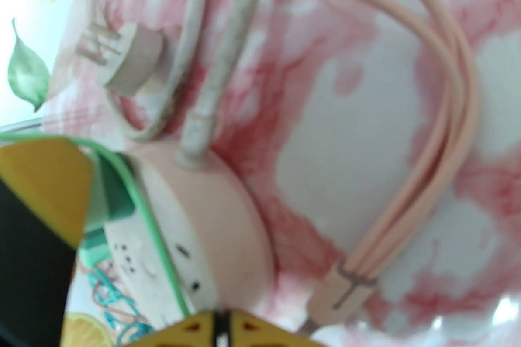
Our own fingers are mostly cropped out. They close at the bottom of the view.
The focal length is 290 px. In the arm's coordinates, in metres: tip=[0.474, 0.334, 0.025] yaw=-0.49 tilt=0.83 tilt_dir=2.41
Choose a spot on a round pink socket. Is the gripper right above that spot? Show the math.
Round pink socket: pixel (219, 228)
Where the gripper would land: (270, 300)
Offset right in the image ≈ -0.011 m
Offset up in the image ≈ 0.033 m
Image right, in the arm's axes = (cos(yaw), sin(yaw)) = (cos(-0.49), sin(-0.49)) = (0.882, -0.471)
Image up, in the arm's axes = (-sin(yaw), cos(yaw)) = (0.471, 0.882)
Move = offset right × image right + offset up × image up = -0.011 × (0.882, -0.471) + 0.033 × (0.471, 0.882) = (0.006, 0.034) m
Goal = tip + move = (0.474, 0.334) + (0.006, 0.034) = (0.480, 0.368) m
Length of the move = √(0.006² + 0.034²) = 0.035 m
Lined up (within 0.02 m)? 0.035 ≥ 0.02, so no
